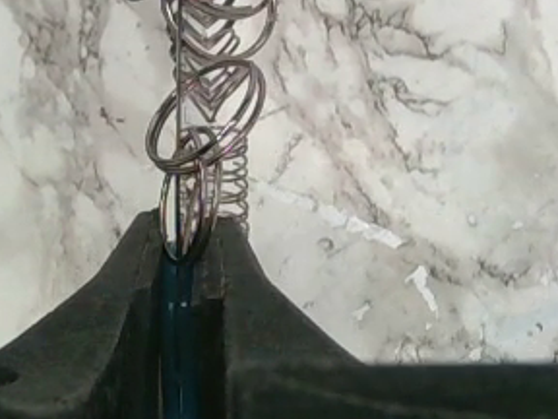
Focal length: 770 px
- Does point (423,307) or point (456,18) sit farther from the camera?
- point (456,18)
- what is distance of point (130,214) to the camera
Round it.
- ~13in
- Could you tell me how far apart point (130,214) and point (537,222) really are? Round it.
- ~6in
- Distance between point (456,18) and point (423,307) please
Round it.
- ~5in
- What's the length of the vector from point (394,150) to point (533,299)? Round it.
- ~3in
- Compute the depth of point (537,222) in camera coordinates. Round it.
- ~12in
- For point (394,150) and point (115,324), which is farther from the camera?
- point (394,150)
